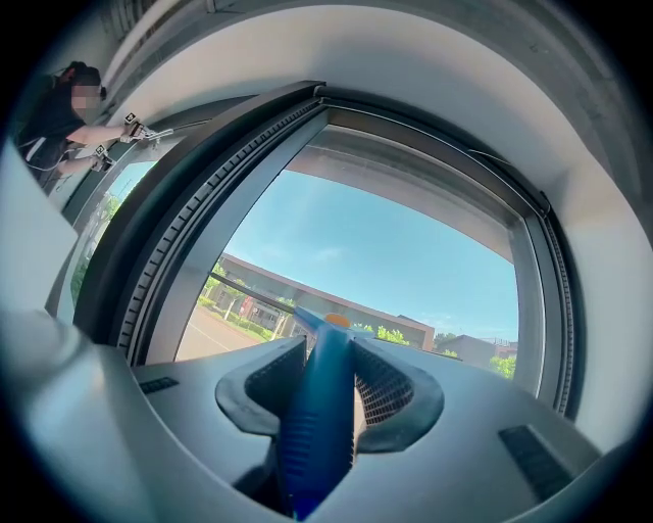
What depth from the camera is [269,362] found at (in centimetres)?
6.1

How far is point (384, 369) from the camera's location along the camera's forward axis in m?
0.066

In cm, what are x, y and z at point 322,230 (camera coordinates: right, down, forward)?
(-1.8, -8.1, 37.9)

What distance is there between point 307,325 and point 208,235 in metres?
0.166

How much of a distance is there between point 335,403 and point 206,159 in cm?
28.6

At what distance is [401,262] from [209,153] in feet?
1.399

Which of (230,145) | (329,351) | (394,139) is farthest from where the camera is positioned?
(394,139)

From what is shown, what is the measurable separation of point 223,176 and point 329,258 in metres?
0.265

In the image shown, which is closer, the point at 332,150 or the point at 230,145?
the point at 230,145

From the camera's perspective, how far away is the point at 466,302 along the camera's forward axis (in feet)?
1.034

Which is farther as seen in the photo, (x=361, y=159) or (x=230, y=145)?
(x=361, y=159)

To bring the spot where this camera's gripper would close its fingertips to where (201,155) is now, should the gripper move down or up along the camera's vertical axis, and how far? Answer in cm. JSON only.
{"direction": "up", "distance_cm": 19.5}

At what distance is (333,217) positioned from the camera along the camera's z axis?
39.1 cm

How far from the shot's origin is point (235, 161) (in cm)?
17.0

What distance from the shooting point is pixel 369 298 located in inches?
13.26

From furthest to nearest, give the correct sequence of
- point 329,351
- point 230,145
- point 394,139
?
point 394,139 > point 230,145 > point 329,351

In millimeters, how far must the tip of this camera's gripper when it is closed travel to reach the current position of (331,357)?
20

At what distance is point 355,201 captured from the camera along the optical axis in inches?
15.93

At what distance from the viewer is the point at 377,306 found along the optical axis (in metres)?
0.331

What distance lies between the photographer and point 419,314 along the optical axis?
1.048 ft

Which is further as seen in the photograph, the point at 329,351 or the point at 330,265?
the point at 330,265

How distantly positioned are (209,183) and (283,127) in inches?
6.94

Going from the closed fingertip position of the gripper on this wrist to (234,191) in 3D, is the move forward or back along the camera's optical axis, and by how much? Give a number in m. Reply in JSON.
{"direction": "forward", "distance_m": 0.073}

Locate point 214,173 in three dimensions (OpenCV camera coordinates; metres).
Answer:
(-0.145, -0.113, 0.150)

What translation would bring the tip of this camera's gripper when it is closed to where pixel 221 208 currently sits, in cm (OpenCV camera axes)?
(-13.4, -12.3, 6.4)

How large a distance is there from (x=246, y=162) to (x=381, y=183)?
371 millimetres

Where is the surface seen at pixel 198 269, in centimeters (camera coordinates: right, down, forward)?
(-16.9, 0.8, 16.2)
